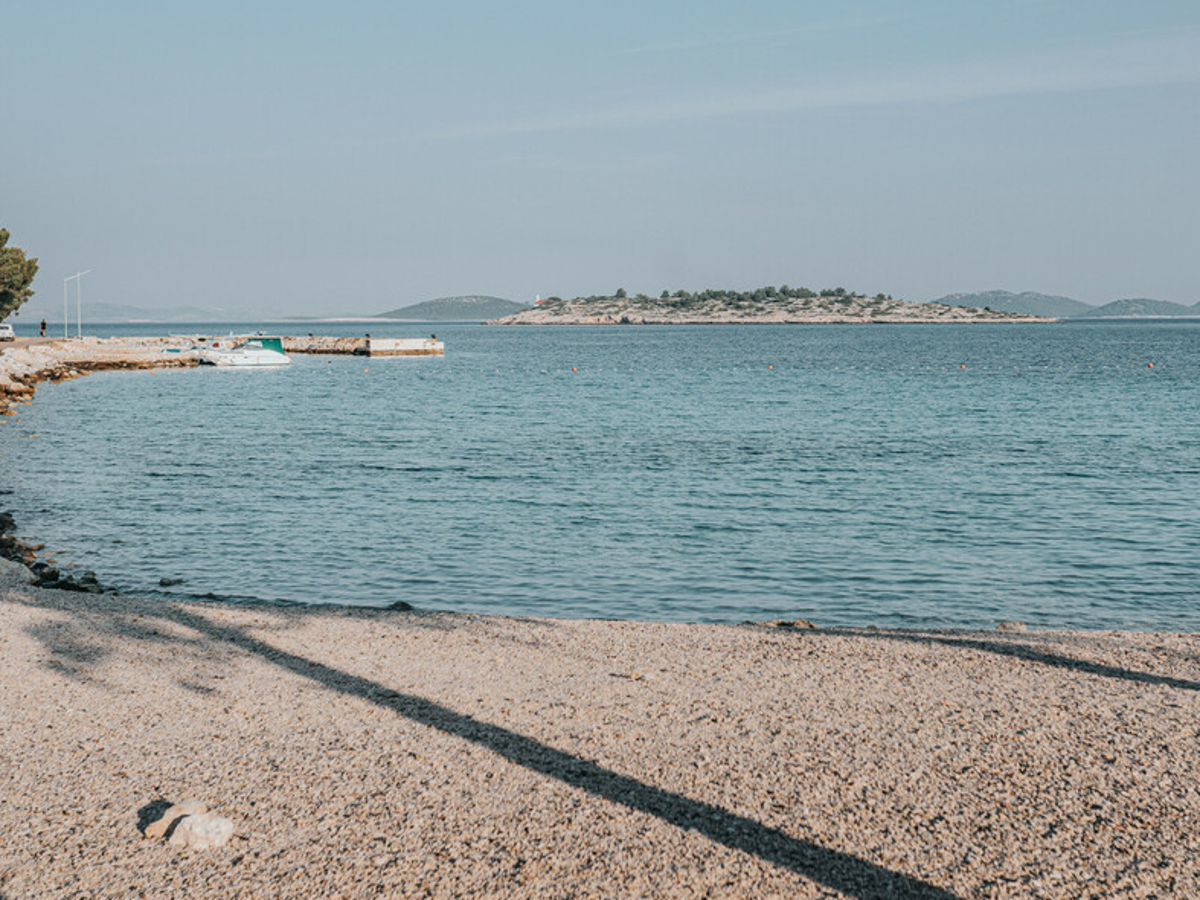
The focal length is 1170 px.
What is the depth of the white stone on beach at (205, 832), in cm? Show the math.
Edge pixels: (172, 831), (234, 831)
True span: about 31.8 cm
Span in pixels = 234 - 172 = 62 px
Distance = focal length * true span / span in pixels = 1170 * 31.8 / 62 = 600.1 cm
